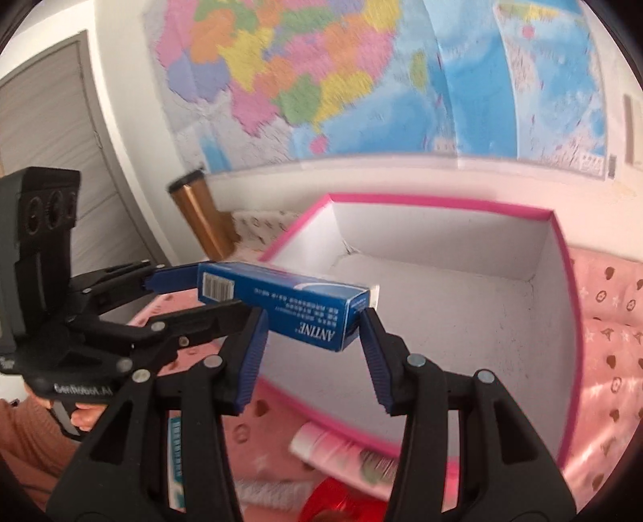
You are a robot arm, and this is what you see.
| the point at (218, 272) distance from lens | 14.5 cm. |
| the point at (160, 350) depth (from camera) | 8.3 cm. |
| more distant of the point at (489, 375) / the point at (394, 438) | The point at (394, 438). |
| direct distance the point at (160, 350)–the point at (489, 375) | 12.6 cm. |
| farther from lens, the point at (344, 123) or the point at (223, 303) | The point at (344, 123). |
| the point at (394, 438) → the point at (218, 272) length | 19.8 cm. |
